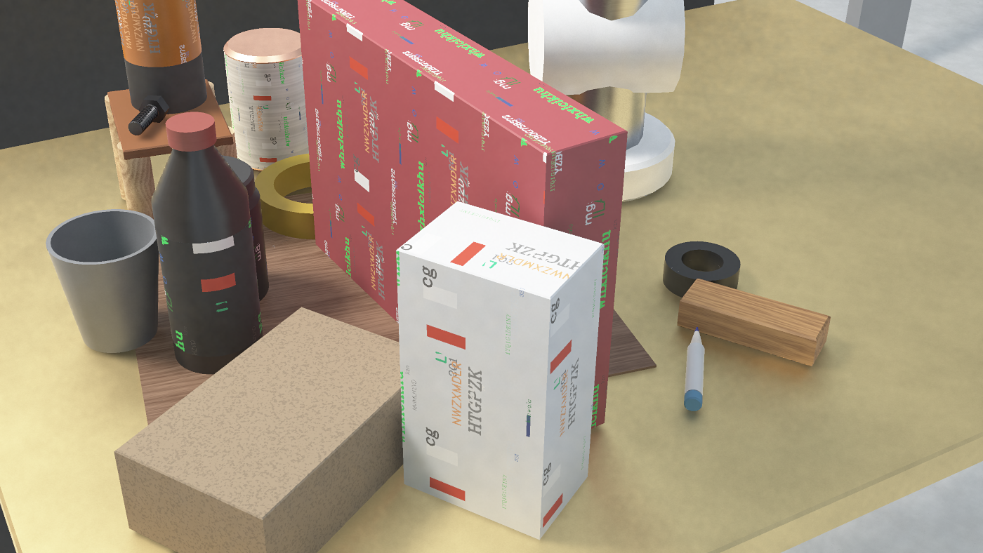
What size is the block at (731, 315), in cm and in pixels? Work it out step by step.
True span ≈ 10.4 cm
Edge pixels: (679, 300), (825, 342)
Apparent span = √((825 − 679)² + (342 − 300)²) = 152 px
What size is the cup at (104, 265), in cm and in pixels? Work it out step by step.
True span ≈ 10.1 cm
Edge pixels: (96, 211), (117, 352)
Apparent span = √((117 − 96)² + (352 − 211)²) = 143 px
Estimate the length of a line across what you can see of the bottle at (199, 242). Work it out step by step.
True span ≈ 6.0 cm
Edge pixels: (159, 249), (252, 235)
Apparent span = √((252 − 159)² + (249 − 235)²) = 94 px
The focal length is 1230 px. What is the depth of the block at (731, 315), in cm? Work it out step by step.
Depth = focal length × true span / apparent span = 1230 × 10.4 / 152 = 84.2 cm
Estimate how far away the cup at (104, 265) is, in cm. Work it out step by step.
Depth = focal length × true span / apparent span = 1230 × 10.1 / 143 = 86.9 cm
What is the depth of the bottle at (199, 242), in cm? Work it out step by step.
Depth = focal length × true span / apparent span = 1230 × 6.0 / 94 = 78.5 cm
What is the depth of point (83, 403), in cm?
80.8
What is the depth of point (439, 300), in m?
0.66
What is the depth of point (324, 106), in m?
0.88
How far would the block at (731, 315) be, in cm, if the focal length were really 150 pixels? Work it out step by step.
Depth = focal length × true span / apparent span = 150 × 10.4 / 152 = 10.3 cm
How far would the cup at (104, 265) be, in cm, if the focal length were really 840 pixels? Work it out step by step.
Depth = focal length × true span / apparent span = 840 × 10.1 / 143 = 59.3 cm
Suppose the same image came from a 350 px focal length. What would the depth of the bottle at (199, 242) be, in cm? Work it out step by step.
Depth = focal length × true span / apparent span = 350 × 6.0 / 94 = 22.3 cm
